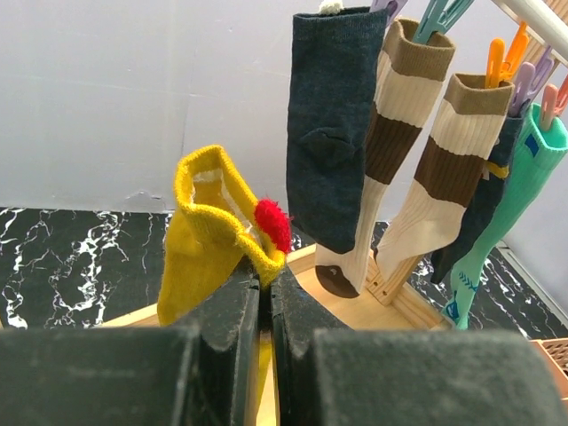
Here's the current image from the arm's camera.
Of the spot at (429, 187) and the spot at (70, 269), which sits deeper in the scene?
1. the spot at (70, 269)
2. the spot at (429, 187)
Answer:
1. the spot at (70, 269)
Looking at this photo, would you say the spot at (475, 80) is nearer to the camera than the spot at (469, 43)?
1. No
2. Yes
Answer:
2. Yes
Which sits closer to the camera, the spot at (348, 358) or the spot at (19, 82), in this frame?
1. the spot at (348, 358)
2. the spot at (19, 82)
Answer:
1. the spot at (348, 358)
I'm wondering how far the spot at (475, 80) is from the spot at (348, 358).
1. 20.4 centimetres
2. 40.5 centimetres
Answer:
2. 40.5 centimetres
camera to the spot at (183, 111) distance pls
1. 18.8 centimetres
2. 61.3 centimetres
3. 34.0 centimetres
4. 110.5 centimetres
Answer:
2. 61.3 centimetres
